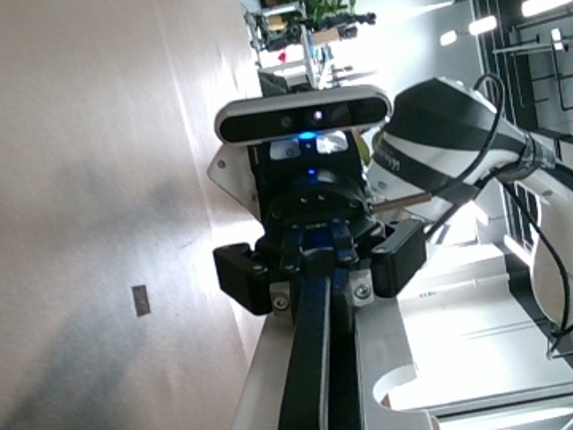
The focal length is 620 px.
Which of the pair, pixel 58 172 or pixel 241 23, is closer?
pixel 58 172

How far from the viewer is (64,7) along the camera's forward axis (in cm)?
46.6

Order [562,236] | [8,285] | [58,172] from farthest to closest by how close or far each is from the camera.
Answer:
1. [562,236]
2. [58,172]
3. [8,285]

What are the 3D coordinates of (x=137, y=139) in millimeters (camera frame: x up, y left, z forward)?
(68, 133, 560)

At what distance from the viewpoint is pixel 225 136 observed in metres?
0.322

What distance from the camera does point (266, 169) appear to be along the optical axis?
1.082 feet

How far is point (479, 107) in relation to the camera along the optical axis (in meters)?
0.502

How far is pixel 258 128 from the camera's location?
0.321 metres

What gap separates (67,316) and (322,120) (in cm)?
19.3

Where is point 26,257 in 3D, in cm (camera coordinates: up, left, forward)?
(-2.3, 14.4, 34.4)

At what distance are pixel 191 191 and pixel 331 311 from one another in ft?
1.597

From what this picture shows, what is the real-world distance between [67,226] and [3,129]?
7.5 centimetres

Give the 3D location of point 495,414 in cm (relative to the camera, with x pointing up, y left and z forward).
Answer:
(-49.2, -51.6, 148.5)

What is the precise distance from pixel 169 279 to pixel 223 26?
73.6 cm

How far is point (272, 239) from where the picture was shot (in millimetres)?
317

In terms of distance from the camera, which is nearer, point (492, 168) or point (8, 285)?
point (8, 285)

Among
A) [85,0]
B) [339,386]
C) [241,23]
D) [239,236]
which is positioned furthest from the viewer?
[241,23]

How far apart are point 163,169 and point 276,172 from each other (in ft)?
1.016

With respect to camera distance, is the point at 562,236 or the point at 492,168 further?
the point at 562,236

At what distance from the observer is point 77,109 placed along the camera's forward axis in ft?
1.472

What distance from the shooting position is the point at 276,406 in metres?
0.217

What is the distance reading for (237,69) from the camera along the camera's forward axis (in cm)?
124.2

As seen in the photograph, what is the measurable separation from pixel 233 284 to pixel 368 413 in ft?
0.416
